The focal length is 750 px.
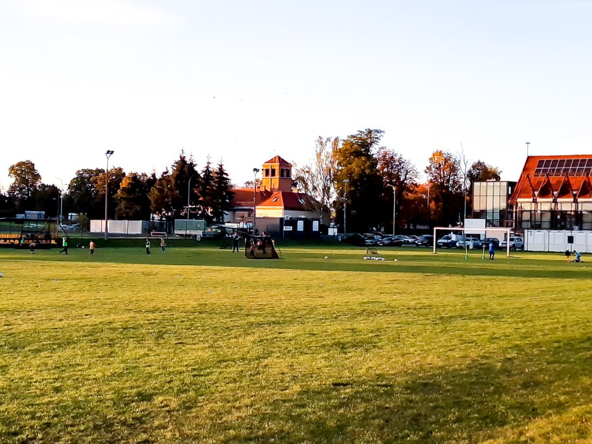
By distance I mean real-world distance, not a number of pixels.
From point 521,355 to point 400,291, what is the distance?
1183cm

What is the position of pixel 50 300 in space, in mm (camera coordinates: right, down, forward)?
(-6825, 2189, 20812)

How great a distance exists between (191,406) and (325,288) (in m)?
16.9

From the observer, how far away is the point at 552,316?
19.8 meters

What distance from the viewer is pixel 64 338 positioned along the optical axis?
14477mm

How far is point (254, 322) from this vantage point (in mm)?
17263

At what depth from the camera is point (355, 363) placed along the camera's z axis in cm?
1290

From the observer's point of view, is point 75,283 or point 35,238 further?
point 35,238

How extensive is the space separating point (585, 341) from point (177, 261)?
1172 inches

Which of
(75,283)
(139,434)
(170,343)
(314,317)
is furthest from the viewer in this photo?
(75,283)

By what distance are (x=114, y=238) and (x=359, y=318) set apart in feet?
189

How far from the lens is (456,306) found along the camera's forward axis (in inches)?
854

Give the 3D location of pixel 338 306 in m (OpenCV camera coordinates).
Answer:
(1.18, 2.34, 20.99)

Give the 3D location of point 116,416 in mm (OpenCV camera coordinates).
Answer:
(-2246, 2434, 9358)

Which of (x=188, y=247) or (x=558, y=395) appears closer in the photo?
(x=558, y=395)

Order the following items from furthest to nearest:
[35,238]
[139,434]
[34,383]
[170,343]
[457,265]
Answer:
[35,238], [457,265], [170,343], [34,383], [139,434]

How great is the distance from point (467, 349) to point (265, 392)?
5.29m

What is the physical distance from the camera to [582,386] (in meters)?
12.1

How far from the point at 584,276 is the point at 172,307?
22914 mm

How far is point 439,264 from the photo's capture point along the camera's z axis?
148ft

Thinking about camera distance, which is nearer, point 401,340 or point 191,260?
point 401,340

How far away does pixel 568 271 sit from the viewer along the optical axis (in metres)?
39.6

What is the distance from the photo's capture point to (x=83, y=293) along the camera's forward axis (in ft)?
75.5
